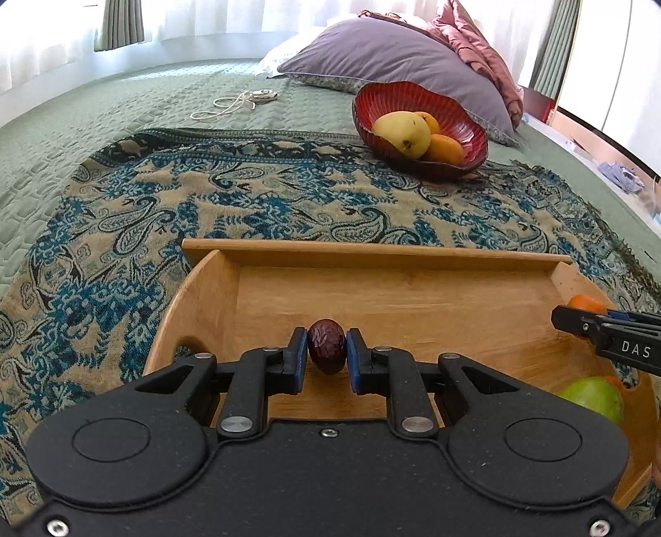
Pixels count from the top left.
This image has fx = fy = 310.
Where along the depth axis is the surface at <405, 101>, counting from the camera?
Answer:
roughly 17.7 inches
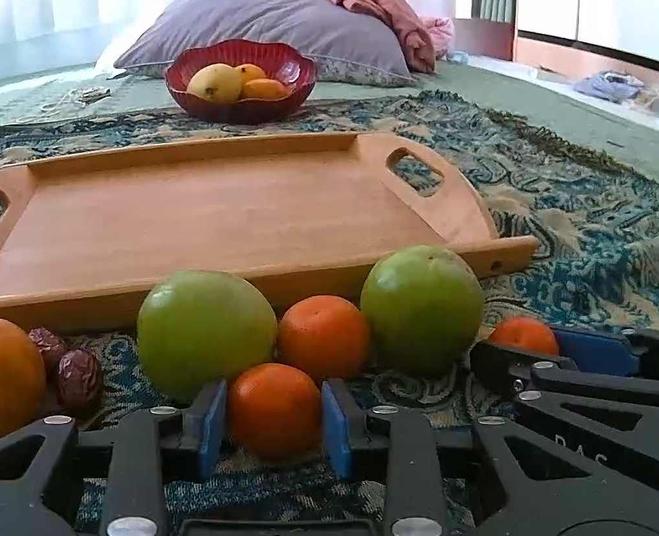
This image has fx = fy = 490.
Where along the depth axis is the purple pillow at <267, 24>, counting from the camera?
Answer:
roughly 37.9 inches
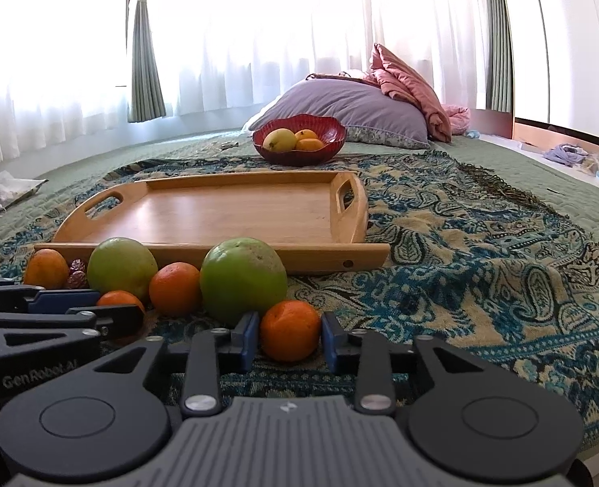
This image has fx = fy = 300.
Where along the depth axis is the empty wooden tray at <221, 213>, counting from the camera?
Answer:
roughly 13.5 inches
